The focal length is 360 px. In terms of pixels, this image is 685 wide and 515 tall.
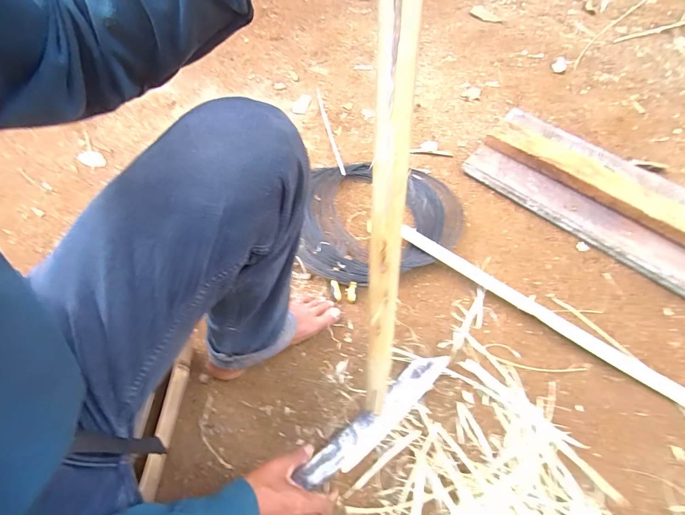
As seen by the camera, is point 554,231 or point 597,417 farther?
point 554,231

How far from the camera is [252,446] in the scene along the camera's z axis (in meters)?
0.577

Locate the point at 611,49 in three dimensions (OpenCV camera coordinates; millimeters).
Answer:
(918, -708, 1238)

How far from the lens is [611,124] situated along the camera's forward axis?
3.510 ft

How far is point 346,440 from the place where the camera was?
568mm

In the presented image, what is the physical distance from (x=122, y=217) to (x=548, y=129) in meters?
1.085

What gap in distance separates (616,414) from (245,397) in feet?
2.115

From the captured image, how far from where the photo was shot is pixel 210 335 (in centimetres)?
52.3

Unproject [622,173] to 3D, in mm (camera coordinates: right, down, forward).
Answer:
(683, -205, 887)

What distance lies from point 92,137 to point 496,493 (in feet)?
3.833

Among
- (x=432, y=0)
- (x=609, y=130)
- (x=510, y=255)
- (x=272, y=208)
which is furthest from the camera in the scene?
(x=432, y=0)

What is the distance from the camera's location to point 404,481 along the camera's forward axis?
54.0cm

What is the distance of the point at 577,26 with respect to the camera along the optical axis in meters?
1.334

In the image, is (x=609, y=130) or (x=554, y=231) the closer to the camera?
(x=554, y=231)

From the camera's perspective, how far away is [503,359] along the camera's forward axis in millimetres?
670

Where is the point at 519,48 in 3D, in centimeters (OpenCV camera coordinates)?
(61.1, -72.2, 125.4)

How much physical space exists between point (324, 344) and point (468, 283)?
0.329 meters

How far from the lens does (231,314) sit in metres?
0.461

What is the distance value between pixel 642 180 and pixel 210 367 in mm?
1085

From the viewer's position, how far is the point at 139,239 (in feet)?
0.988

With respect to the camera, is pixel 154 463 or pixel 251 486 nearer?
pixel 251 486

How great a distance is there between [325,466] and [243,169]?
0.467m

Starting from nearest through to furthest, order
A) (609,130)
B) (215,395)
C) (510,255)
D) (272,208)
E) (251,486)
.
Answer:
1. (272,208)
2. (251,486)
3. (215,395)
4. (510,255)
5. (609,130)
